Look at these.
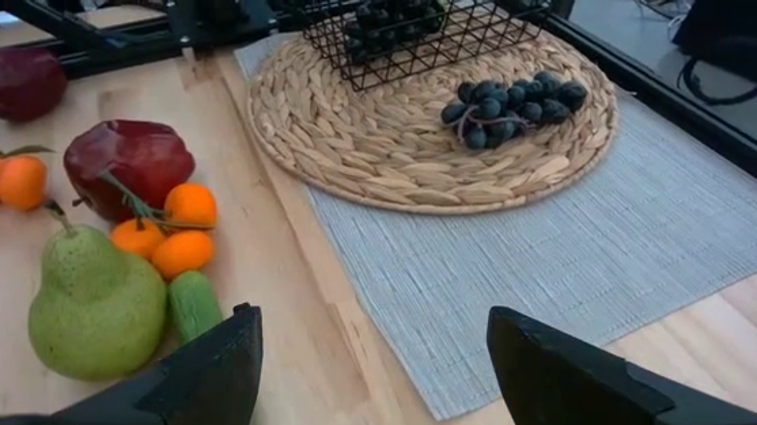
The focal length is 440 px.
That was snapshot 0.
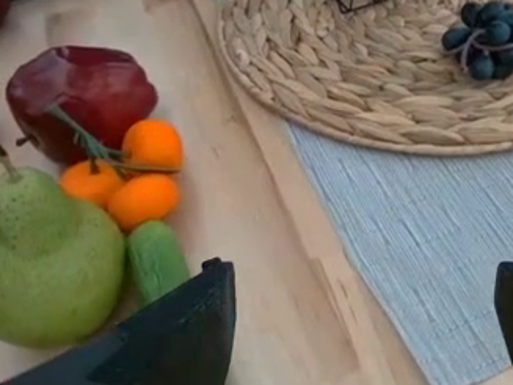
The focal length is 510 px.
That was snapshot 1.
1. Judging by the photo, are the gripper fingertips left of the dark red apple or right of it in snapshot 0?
right
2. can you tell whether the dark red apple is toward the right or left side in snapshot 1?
left
